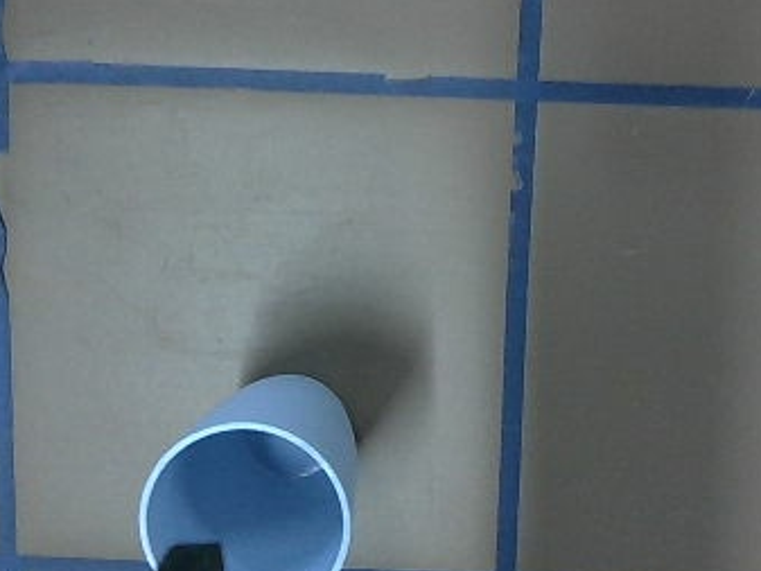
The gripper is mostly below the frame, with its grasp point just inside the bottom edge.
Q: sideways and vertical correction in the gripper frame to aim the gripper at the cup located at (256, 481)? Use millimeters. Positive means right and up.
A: (-107, -112)
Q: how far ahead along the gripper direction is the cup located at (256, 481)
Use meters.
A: 0.312
